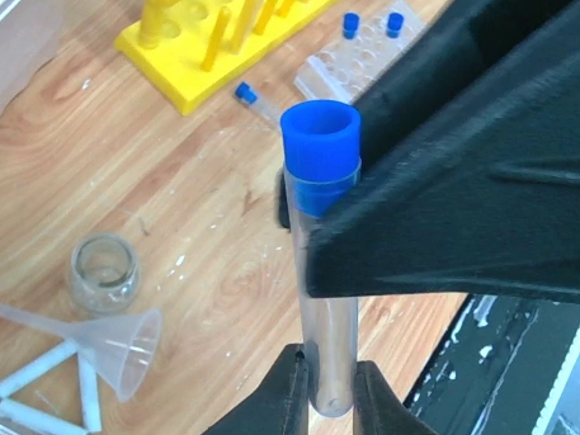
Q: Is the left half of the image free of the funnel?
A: no
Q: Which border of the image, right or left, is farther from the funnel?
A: right
